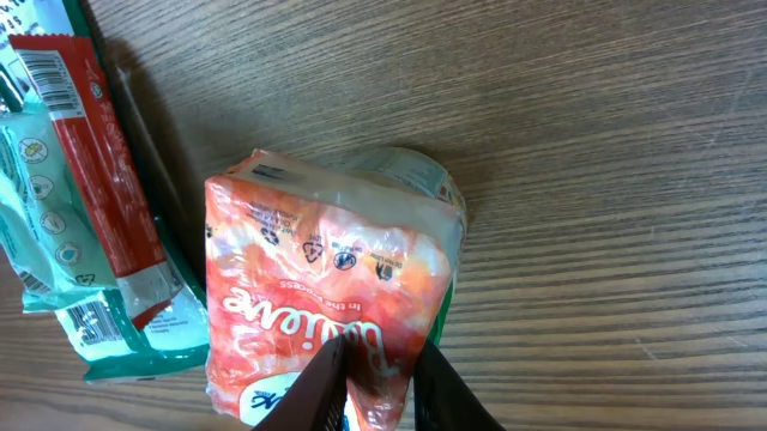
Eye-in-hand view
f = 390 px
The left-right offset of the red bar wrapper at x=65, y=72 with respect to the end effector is 15 cm to the left.
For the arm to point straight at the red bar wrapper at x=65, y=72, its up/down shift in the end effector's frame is 6 cm up.
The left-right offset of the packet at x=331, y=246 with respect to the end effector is 1 cm to the left.
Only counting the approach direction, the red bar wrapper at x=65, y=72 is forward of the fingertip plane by 12 cm.
